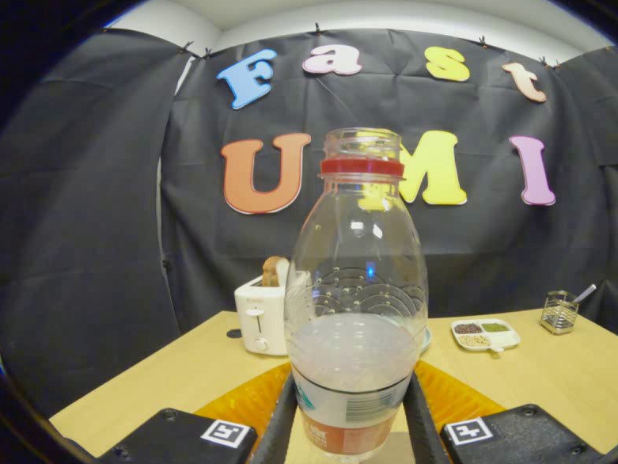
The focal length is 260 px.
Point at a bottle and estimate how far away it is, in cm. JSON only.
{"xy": [356, 296], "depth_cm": 8.8}
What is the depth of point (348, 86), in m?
0.66
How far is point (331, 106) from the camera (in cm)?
68.2
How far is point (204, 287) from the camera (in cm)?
82.7
